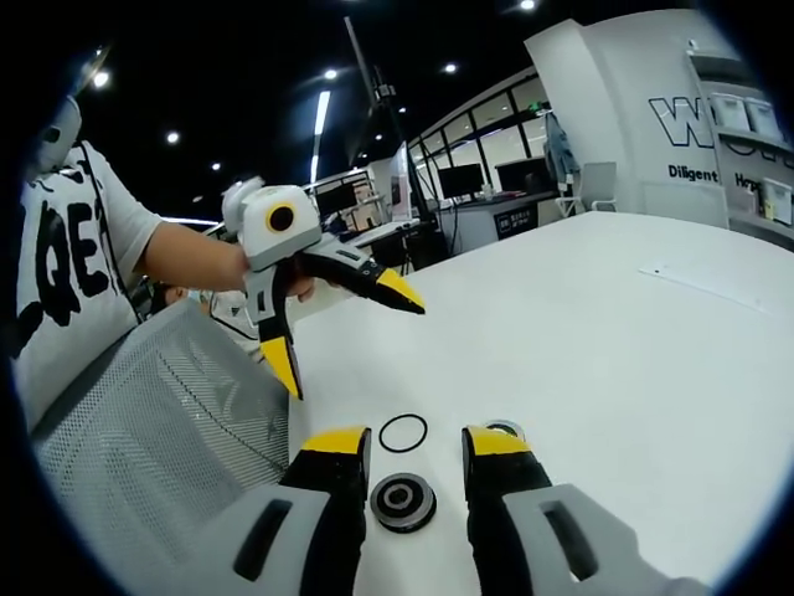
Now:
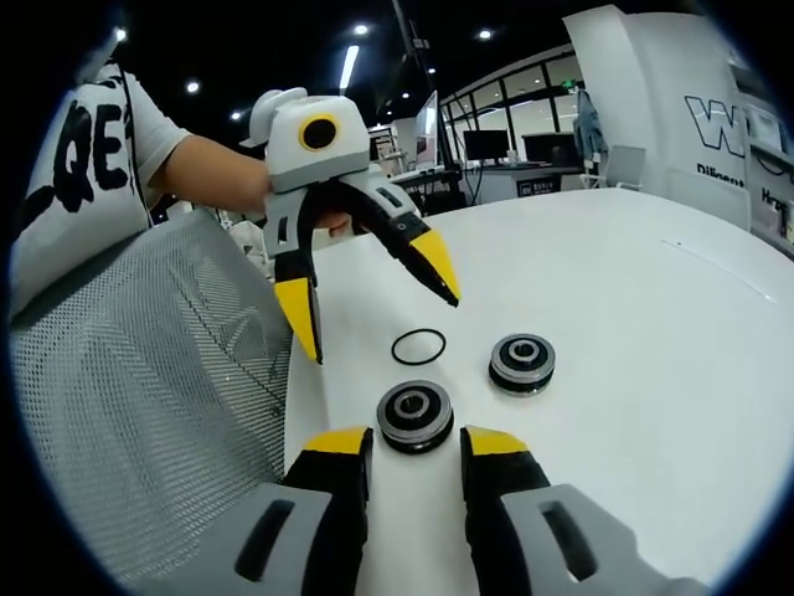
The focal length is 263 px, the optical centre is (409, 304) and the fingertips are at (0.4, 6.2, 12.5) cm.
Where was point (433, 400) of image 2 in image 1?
[416, 492]
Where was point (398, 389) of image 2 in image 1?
[386, 481]
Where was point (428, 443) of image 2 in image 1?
[417, 524]
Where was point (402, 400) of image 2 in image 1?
[390, 492]
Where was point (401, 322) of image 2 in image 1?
[382, 390]
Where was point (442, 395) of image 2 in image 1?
[424, 487]
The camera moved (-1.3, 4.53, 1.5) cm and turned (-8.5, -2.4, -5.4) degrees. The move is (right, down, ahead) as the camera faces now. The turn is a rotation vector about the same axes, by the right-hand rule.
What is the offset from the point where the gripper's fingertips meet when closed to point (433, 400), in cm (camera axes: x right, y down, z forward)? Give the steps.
In image 1: (416, 492)
Lens distortion: too large to triangulate
Depth ≈ 13.9 cm
Right of the camera ≈ 1.3 cm
Down from the camera ≈ 5.3 cm
From the fingertips = (right, down, depth) - fingertips = (1.3, 5.3, 13.9) - (0.4, 6.2, 12.5) = (0.9, -0.9, 1.4) cm
Between the fingers? maybe
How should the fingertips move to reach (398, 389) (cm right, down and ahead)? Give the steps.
In image 1: (386, 481)
Lens distortion: too large to triangulate
Depth ≈ 15.2 cm
Right of the camera ≈ -0.7 cm
Down from the camera ≈ 5.1 cm
From the fingertips = (right, down, depth) - fingertips = (-0.7, 5.1, 15.2) - (0.4, 6.2, 12.5) = (-1.1, -1.1, 2.7) cm
Between the fingers? no
